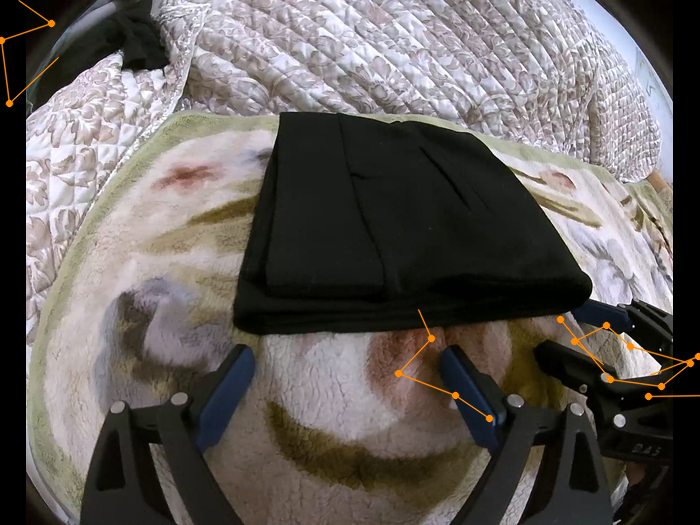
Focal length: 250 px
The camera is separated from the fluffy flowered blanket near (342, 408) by 9.5 cm.
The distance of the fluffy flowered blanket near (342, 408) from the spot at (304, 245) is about 7.4 cm.
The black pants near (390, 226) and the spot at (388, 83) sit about 30.9 cm from each other.
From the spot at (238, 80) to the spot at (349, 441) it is 42.5 cm.
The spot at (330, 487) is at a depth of 7.2 cm.
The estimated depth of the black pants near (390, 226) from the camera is 12.4 cm.
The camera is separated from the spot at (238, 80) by 25.4 cm.
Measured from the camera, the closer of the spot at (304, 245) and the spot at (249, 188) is the spot at (304, 245).
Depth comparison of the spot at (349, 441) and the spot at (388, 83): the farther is the spot at (388, 83).
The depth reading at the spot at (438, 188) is 14.2 cm.
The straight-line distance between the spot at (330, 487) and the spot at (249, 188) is 19.6 cm.
